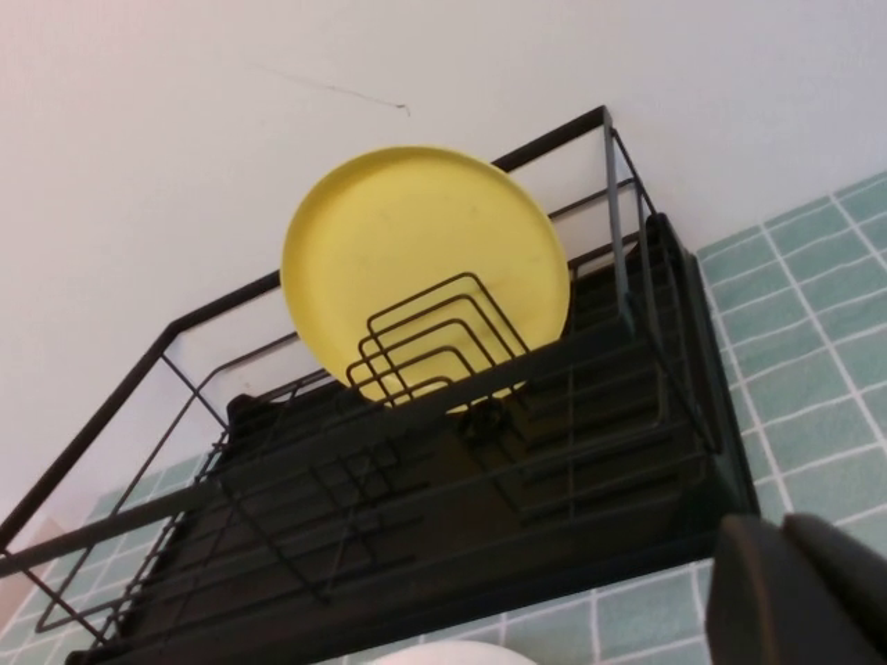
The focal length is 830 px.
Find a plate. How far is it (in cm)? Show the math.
Location: (416, 263)
Endpoints: (291, 317), (543, 213)
Size in the image = √((543 − 291)² + (317 − 213)²) = 273 px
Physical size ≈ 18.1 cm
Distance from the camera = focal length × physical size ÷ size in the image = 830 × 18.1 ÷ 273 = 55.0 cm
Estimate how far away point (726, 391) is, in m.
0.403
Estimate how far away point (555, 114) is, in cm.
49.0
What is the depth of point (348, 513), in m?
0.486
